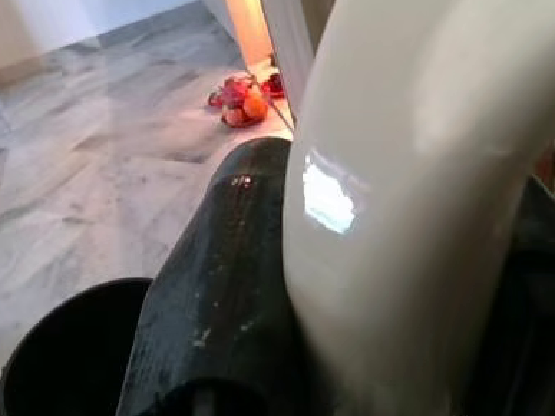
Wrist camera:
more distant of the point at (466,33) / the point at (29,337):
point at (29,337)
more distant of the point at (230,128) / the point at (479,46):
point at (230,128)
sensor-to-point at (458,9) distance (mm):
77
